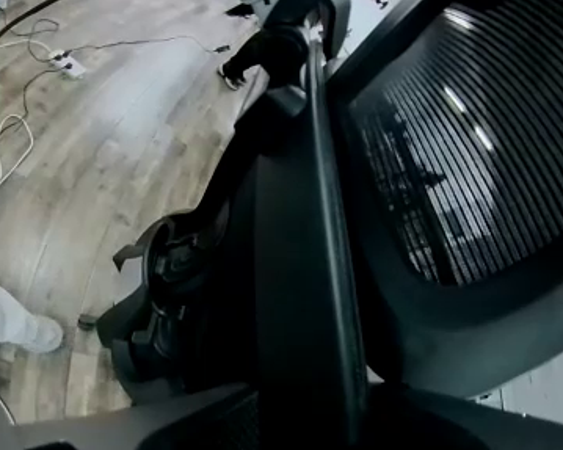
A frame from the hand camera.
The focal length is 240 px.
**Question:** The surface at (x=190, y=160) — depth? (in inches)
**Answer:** Maybe 54.1 in.

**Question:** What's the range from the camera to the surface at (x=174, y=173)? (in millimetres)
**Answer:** It's 1260 mm away.

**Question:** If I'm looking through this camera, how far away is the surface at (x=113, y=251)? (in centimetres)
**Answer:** The camera is 88.7 cm from the surface at (x=113, y=251).

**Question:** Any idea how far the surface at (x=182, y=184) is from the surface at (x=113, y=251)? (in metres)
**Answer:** It comes to 0.523 m.

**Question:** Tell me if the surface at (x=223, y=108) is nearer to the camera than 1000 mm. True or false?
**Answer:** False.

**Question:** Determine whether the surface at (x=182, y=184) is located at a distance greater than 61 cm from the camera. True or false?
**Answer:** True.

